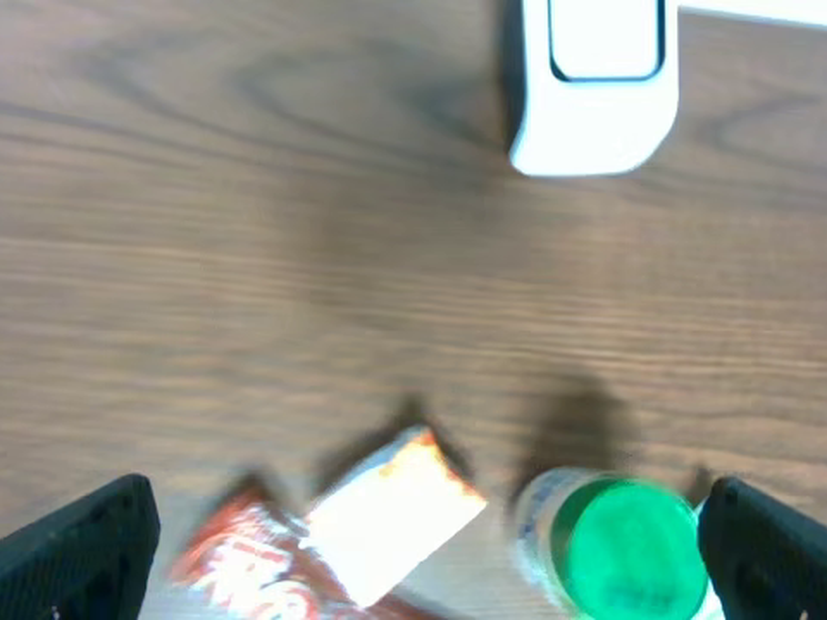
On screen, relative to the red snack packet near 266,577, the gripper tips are higher.
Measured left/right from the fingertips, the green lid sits 8.6 cm right.
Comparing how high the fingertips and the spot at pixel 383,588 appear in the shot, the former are higher.
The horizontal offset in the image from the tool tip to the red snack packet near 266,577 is 7.3 cm left.
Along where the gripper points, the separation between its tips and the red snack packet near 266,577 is 10.7 cm.
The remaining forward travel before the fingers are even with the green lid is 9.0 cm.
